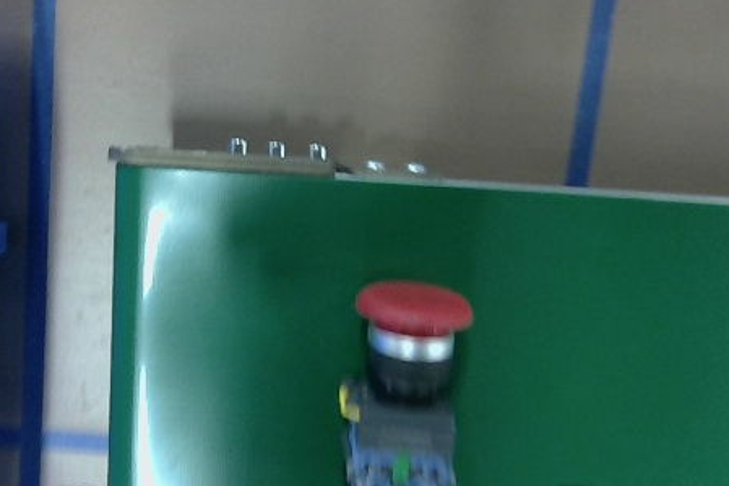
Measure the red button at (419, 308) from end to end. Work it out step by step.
True size ≈ 4.1 cm
Edge pixels: (356, 308), (471, 308)
Apparent size = 471 − 356 = 115 px
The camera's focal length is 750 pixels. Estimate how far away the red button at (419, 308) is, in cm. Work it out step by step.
Distance from the camera = focal length × true size ÷ apparent size = 750 × 4.1 ÷ 115 = 26.7 cm
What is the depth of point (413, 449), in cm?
27.1
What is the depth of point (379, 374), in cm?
27.4
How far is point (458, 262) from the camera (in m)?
0.275
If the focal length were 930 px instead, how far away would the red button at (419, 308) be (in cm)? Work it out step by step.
Distance from the camera = focal length × true size ÷ apparent size = 930 × 4.1 ÷ 115 = 33.2 cm
